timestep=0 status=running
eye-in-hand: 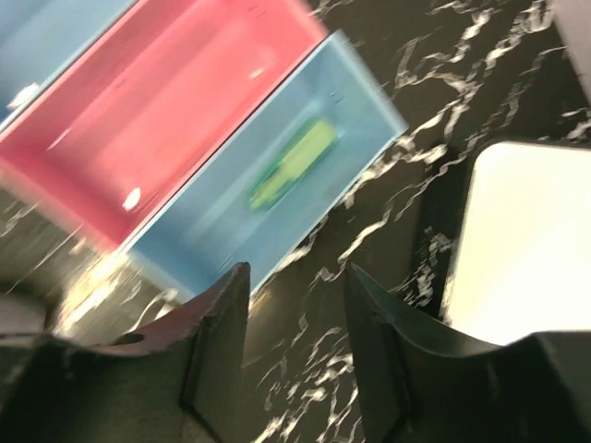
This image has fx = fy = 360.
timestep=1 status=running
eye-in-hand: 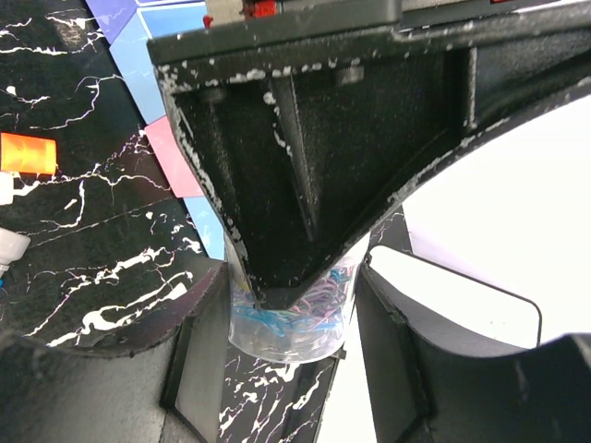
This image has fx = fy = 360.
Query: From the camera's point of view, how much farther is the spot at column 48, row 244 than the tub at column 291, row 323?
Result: about 0.150 meters
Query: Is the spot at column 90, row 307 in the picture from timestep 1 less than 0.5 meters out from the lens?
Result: yes
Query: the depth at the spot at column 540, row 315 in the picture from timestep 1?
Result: about 0.556 meters
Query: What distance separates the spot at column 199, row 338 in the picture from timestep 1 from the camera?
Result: about 0.083 meters
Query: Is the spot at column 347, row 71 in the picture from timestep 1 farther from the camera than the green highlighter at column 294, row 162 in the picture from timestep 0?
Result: no
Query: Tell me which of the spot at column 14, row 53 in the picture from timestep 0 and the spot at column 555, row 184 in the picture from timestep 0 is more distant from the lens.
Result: the spot at column 555, row 184 in the picture from timestep 0
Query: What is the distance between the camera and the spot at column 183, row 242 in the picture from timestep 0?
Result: about 0.267 meters
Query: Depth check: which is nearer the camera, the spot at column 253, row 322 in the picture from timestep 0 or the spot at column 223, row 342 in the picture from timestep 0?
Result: the spot at column 223, row 342 in the picture from timestep 0
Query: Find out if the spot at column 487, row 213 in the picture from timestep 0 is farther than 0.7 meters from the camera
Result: no
